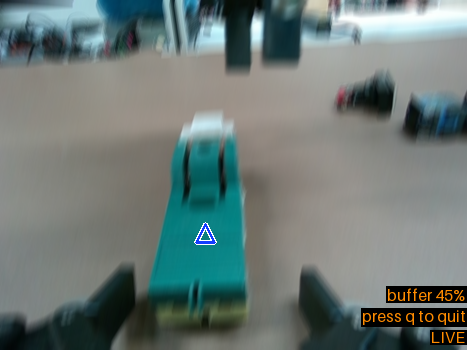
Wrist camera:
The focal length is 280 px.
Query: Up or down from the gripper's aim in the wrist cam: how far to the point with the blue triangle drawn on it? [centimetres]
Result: 3.6 up
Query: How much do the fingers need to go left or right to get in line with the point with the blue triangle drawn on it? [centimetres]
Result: 0.5 left
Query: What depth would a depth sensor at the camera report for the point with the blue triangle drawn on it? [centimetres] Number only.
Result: 14.3
